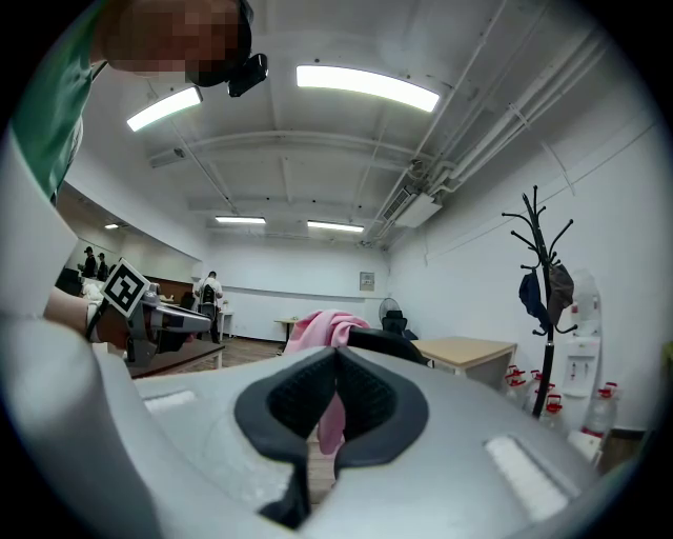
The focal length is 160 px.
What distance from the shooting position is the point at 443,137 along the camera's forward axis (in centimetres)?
171.5

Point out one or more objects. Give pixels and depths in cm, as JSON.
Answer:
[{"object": "garment", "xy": [317, 330], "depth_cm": 33.0}]

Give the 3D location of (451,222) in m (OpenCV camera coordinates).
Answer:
(2.042, -0.816, 2.394)

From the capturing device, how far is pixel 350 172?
108.09 inches

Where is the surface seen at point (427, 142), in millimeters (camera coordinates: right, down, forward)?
(1440, -2000, 1913)

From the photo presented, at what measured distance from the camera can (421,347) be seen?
159.2 centimetres

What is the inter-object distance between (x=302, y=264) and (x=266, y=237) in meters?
1.49

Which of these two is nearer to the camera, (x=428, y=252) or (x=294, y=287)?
(x=428, y=252)

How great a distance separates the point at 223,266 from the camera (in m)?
4.44

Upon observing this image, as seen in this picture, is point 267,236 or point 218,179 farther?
point 267,236

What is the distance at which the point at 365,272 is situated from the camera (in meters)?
4.97

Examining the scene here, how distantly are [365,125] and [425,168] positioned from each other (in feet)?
3.92

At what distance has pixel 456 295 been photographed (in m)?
2.18

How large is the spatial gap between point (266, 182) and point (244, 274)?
9.267ft

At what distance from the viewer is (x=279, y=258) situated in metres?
4.69

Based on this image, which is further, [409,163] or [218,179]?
[218,179]

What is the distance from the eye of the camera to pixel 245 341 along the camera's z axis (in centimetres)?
389.8

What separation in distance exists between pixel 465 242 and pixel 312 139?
291.5 cm
